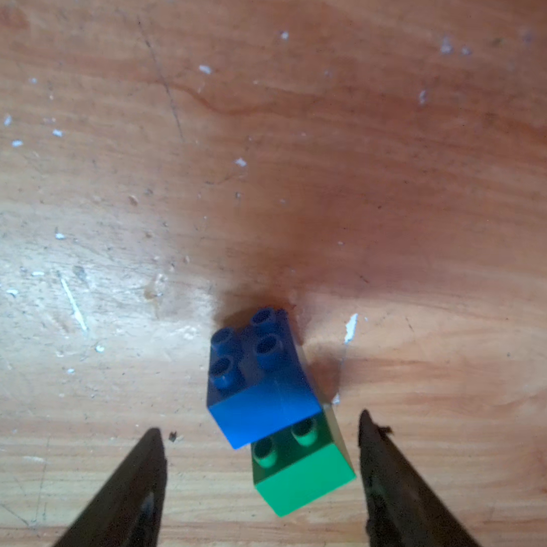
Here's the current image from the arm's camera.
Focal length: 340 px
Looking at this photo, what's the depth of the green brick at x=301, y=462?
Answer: about 4.6 in
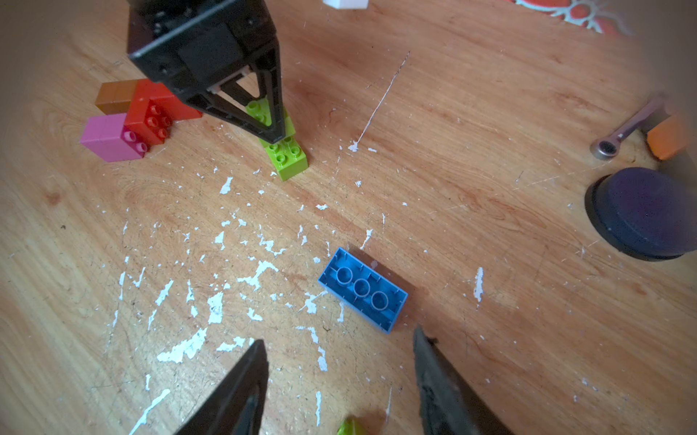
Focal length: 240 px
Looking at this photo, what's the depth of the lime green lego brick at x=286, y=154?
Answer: about 10.4 in
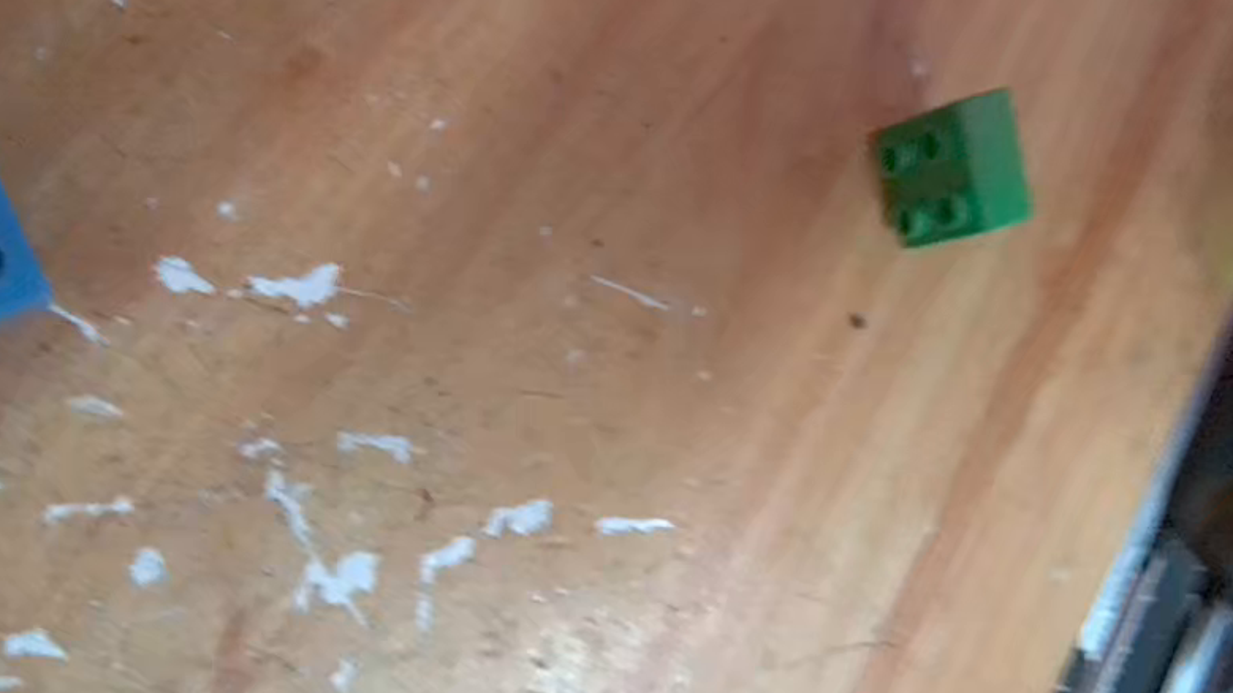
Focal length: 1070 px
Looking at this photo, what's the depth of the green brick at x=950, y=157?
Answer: about 10.7 in
